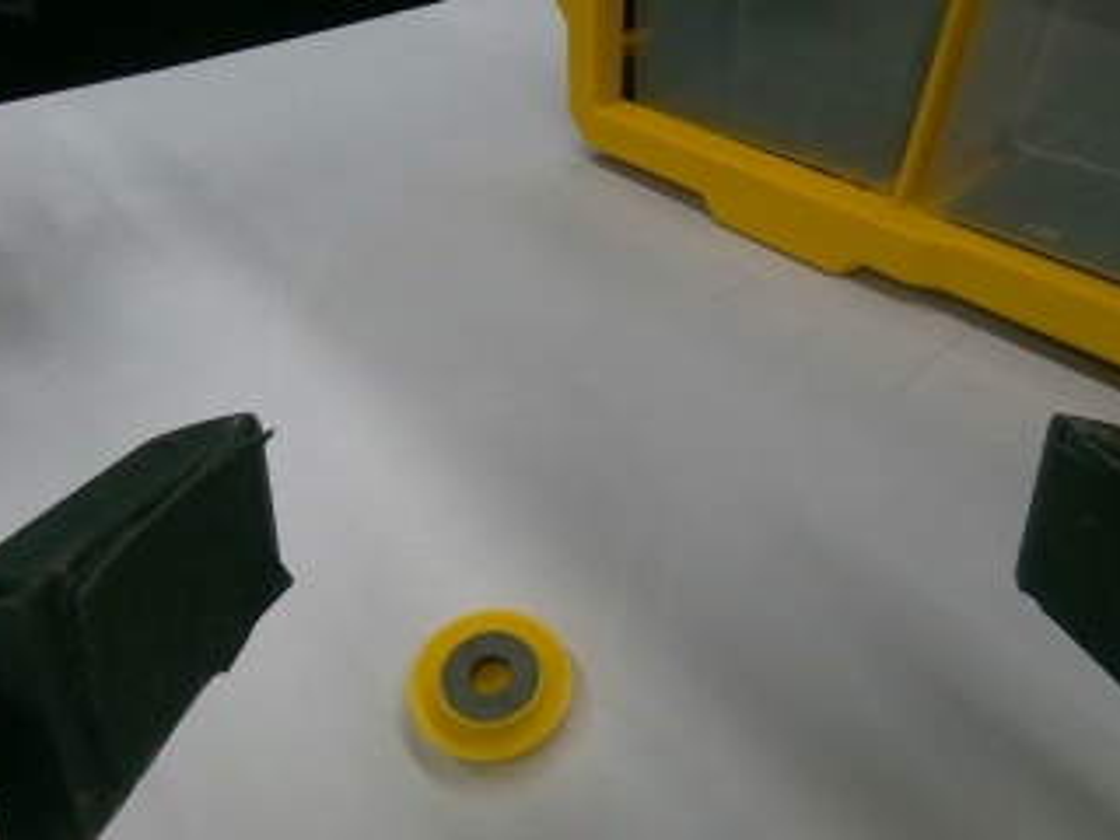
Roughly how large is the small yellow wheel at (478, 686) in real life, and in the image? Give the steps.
Physical span ≈ 2.9 cm
Edges: (411, 686), (568, 686)
Span in the image = 568 - 411 = 157 px
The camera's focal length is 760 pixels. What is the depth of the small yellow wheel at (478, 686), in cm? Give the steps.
Distance from the camera = focal length * physical span / span in the image = 760 * 2.9 / 157 = 14.0 cm
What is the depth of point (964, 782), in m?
0.132
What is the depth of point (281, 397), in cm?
20.4
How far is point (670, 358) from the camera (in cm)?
21.7
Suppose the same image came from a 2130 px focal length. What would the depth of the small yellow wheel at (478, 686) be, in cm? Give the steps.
Distance from the camera = focal length * physical span / span in the image = 2130 * 2.9 / 157 = 39.3 cm
